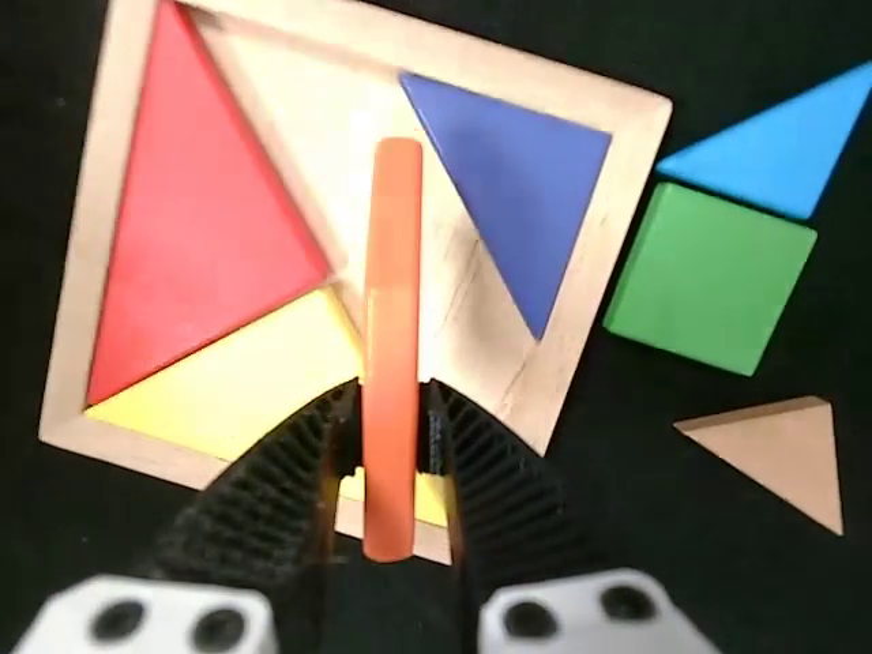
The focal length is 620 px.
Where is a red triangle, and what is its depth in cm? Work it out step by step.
Position in the image: (191, 218)
Edge pixels: (120, 200), (312, 235)
Size in the image = √((312 − 120)² + (235 − 200)²) = 195 px
Actual size ≈ 4.6 cm
Depth = focal length × actual size ÷ size in the image = 620 × 4.6 ÷ 195 = 14.6 cm
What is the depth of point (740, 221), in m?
0.141
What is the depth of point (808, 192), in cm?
13.8
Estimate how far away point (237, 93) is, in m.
0.147
